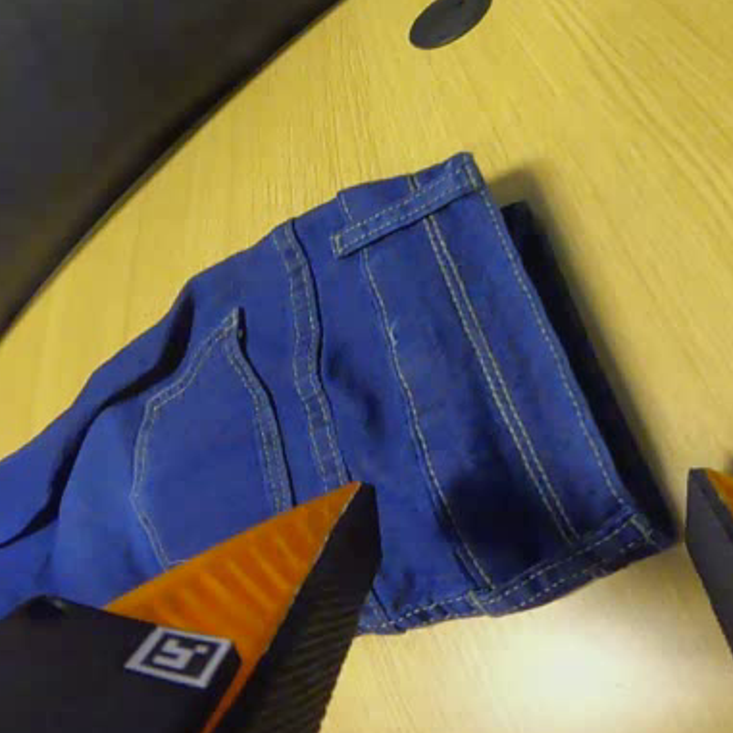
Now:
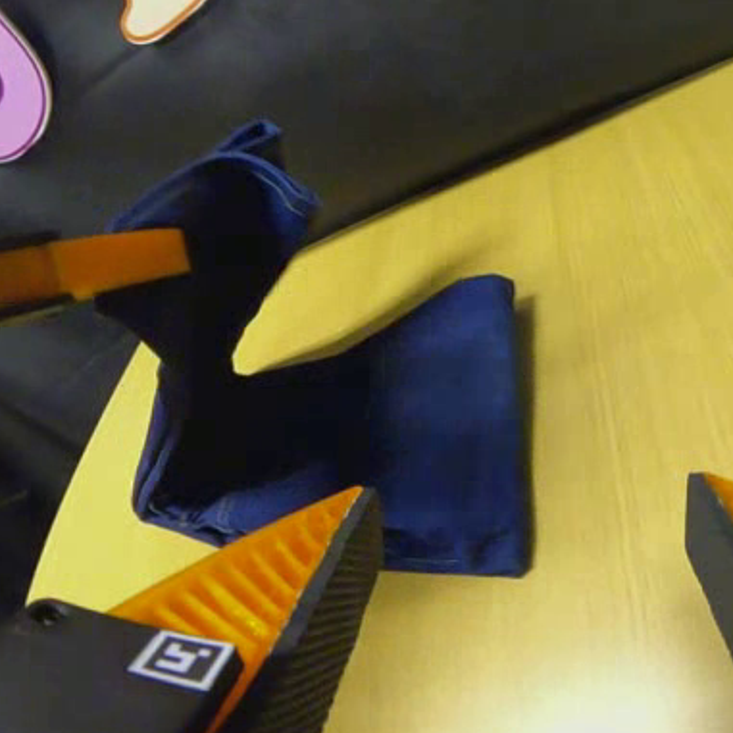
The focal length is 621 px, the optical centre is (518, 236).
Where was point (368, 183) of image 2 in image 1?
[2, 275]
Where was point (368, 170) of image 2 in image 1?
out of view
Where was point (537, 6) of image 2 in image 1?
[39, 55]
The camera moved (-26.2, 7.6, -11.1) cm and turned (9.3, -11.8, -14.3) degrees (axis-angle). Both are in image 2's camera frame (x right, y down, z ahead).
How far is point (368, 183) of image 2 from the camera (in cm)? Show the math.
Same point in image 1: (2, 275)
Lens distortion: too large to triangulate
Depth ≈ 67.7 cm
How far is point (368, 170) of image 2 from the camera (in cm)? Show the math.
Same point in image 1: out of view, so can't triangulate
Depth ≈ 66.4 cm
